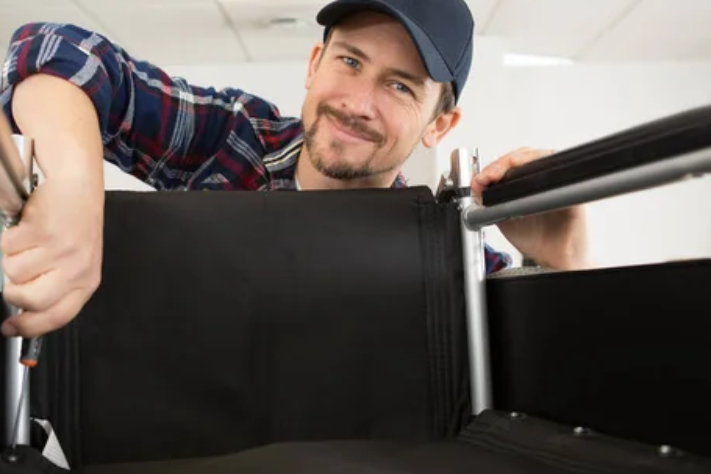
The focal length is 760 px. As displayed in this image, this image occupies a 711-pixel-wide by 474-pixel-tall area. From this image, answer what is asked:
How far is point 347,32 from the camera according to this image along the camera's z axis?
1.12 metres

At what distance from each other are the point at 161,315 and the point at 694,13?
3462 millimetres

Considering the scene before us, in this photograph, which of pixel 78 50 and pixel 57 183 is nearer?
pixel 57 183

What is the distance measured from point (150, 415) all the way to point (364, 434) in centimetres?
25

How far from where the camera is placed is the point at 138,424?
84cm

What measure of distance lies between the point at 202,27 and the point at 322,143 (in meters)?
2.73

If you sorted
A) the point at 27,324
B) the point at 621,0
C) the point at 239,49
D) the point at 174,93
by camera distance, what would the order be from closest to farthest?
the point at 27,324, the point at 174,93, the point at 621,0, the point at 239,49

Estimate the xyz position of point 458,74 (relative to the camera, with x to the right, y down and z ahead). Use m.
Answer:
(0.15, -0.24, 1.14)

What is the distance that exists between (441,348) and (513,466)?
229 mm

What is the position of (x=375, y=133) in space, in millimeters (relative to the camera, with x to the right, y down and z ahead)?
(30, -153, 1124)

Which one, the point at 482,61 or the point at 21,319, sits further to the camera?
the point at 482,61

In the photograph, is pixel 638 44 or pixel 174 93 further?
pixel 638 44

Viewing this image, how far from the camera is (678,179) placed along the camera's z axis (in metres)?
0.54

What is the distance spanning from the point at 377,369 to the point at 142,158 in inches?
21.2

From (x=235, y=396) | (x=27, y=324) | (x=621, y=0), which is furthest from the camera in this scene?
(x=621, y=0)

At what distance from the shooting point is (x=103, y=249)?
0.85 m

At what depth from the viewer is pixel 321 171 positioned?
1116 mm

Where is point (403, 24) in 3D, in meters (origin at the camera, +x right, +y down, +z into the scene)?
(0.07, -0.29, 1.02)

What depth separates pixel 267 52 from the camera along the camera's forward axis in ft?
13.3

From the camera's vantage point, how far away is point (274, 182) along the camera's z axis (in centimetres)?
122

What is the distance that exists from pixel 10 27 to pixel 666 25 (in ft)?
10.3

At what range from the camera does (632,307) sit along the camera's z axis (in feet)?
2.37

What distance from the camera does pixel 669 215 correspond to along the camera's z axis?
4375 millimetres
